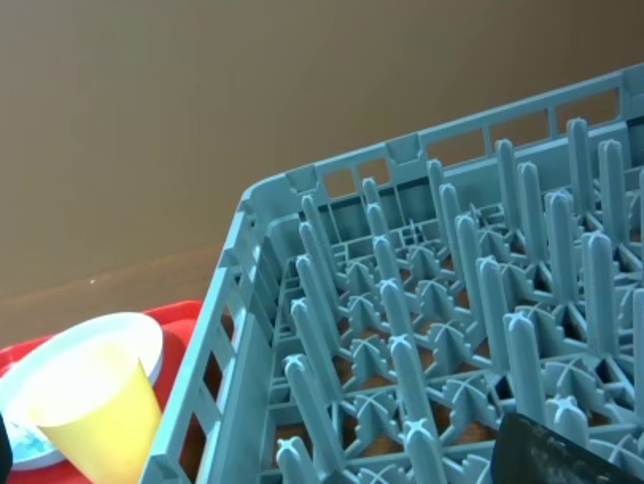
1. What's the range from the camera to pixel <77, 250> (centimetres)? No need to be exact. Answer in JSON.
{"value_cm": 66}
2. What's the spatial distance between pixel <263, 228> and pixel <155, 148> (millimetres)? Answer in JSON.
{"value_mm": 217}
